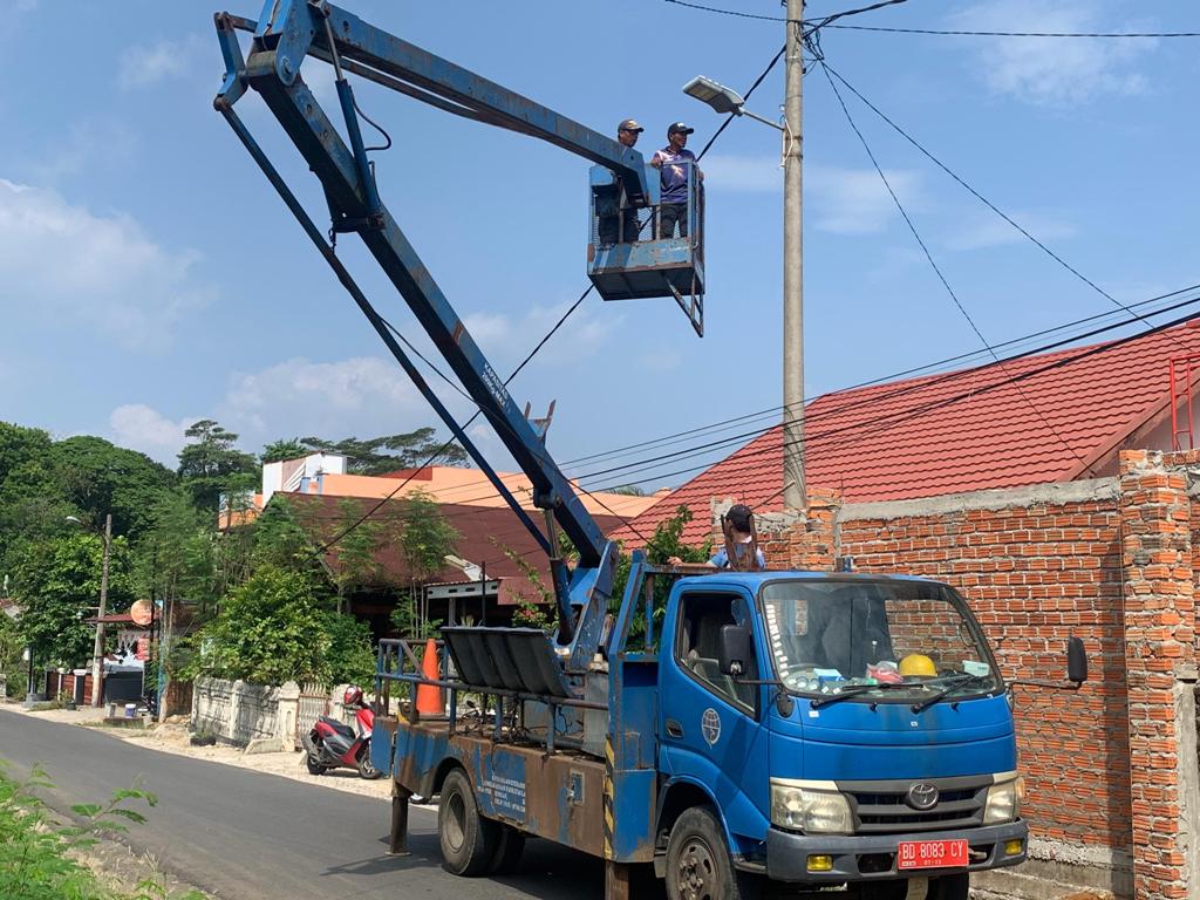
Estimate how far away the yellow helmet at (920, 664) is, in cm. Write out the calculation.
Edge pixels: (898, 666), (936, 667)
Real size ≈ 21.9 cm
Apparent size = √((936 − 898)² + (667 − 666)²) = 38 px
Focal length ≈ 1240 px
Depth = focal length × real size / apparent size = 1240 × 21.9 / 38 = 714.6 cm
